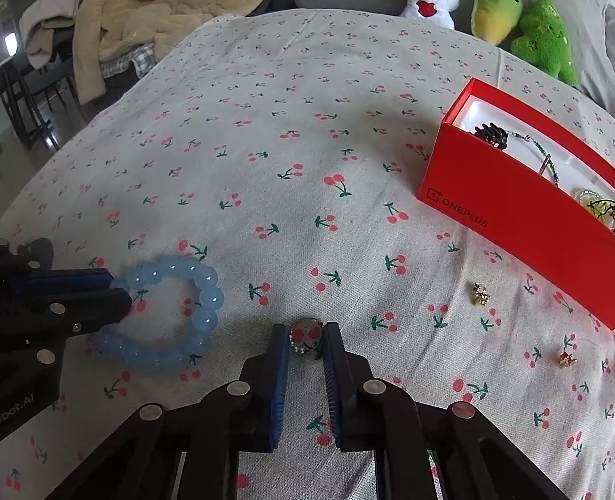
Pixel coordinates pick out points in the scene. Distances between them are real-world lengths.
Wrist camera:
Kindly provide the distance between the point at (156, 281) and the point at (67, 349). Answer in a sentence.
It comes to 7 cm.
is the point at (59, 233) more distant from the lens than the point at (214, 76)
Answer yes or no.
No
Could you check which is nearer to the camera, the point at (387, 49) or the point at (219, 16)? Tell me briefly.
Should be the point at (387, 49).
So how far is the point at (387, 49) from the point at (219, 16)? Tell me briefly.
Roughly 45 cm in a straight line.
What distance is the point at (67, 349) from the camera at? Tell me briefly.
Somewhere near 11 cm.
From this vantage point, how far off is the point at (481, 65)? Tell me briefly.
Somewhere near 27 cm.
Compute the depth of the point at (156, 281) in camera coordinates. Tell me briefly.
Around 13 cm.
